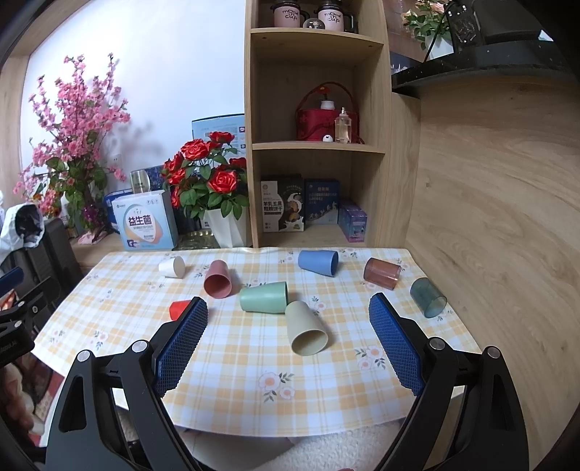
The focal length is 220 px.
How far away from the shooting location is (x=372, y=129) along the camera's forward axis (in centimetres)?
67.8

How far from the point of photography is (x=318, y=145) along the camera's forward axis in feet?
1.960

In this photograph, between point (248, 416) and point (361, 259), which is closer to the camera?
point (248, 416)

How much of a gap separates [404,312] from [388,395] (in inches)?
9.30

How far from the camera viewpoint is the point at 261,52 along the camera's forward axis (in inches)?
23.37

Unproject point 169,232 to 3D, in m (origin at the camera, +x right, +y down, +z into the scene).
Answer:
(-0.465, -0.034, 0.807)

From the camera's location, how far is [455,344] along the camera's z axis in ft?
1.179

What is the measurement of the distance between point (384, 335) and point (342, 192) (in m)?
0.982

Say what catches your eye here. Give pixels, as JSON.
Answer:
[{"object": "wood wall", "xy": [500, 217]}]

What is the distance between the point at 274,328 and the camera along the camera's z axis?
1.505 ft

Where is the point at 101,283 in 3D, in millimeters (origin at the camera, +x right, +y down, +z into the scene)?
(-632, 145, 564)

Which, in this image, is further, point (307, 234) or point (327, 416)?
point (307, 234)

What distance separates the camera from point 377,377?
330 millimetres

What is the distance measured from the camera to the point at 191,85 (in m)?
0.782

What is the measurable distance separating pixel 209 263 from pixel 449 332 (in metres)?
0.716

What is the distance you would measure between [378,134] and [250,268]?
598mm

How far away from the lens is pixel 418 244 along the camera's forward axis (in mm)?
662

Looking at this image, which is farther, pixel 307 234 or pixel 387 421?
pixel 307 234
